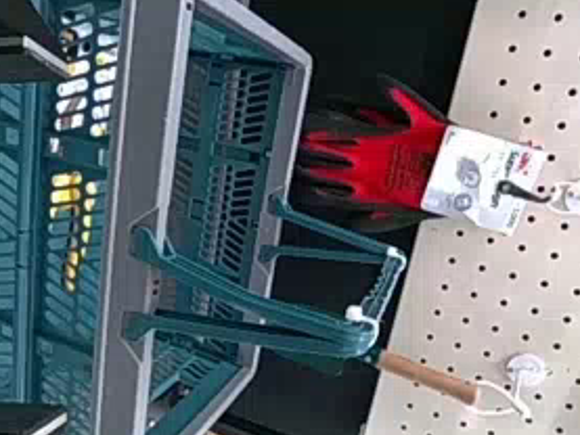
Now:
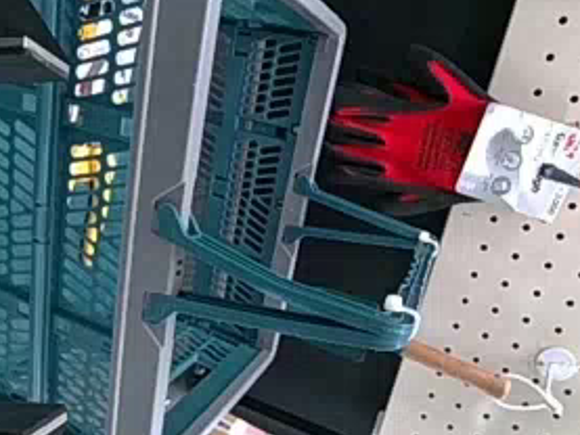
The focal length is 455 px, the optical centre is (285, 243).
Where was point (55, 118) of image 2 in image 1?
[37, 150]
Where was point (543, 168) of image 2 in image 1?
[500, 184]
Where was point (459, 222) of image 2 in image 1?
[428, 238]
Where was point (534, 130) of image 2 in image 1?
[490, 150]
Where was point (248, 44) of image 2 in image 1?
[221, 75]
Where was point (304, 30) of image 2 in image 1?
[272, 61]
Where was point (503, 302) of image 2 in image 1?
[473, 312]
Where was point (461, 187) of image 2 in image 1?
[426, 204]
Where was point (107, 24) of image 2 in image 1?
[85, 64]
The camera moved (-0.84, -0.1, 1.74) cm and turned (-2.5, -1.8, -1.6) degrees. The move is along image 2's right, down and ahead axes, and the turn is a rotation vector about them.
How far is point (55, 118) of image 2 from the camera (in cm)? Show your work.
In image 1: (37, 150)
Lens distortion: small
Without the rotation = (37, 150) rotated by (2.5, 1.8, 1.6) degrees = (56, 124)
Shift in y = 124 - 118 = 6 px, too small to triangulate
Depth ≈ 22.5 cm
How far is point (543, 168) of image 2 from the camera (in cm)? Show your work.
In image 1: (500, 184)
Lens distortion: small
Without the rotation = (500, 184) rotated by (2.5, 1.8, 1.6) degrees = (521, 169)
Shift in x = 521 - 543 = -22 px
Pixels from centre = 521 - 285 = 236 px
Depth = (focal length * move right - pixels from centre * move ahead) / shift = (455 * (-0.84) - 236 * 1.74) / (-22) = (-382.2 - 410.64) / (-22) = -792.84 / (-22) = 36.0 cm
